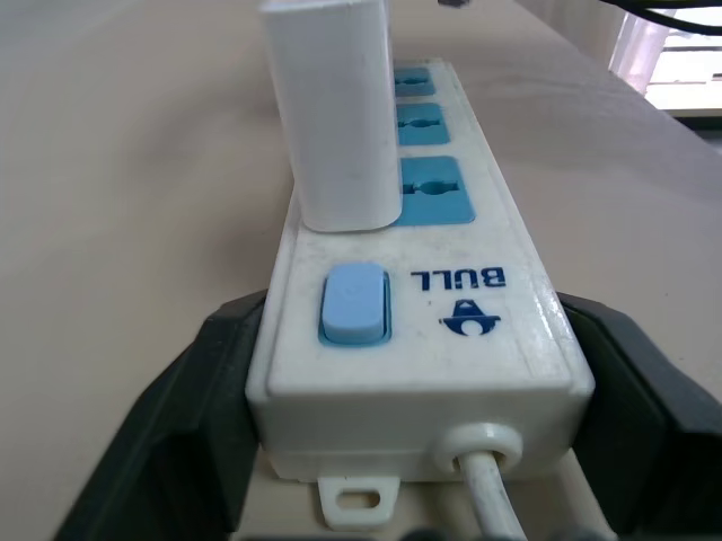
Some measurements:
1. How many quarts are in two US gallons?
There are 8 quarts in two US gallons.
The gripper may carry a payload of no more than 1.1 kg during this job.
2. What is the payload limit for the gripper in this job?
The gripper's payload limit is 1.1 kg.
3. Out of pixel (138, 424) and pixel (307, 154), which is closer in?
Pixel (138, 424).
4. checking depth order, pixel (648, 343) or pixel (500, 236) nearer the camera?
Pixel (648, 343).
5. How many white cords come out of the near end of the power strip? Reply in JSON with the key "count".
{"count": 1}
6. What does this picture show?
It shows a close view of a white and blue power strip with a white plug or adapter in it, lying on a light surface between a gripper's dark fingers.
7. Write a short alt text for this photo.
A white power strip with blue sockets sits between two dark gripper jaws on a pale surface.
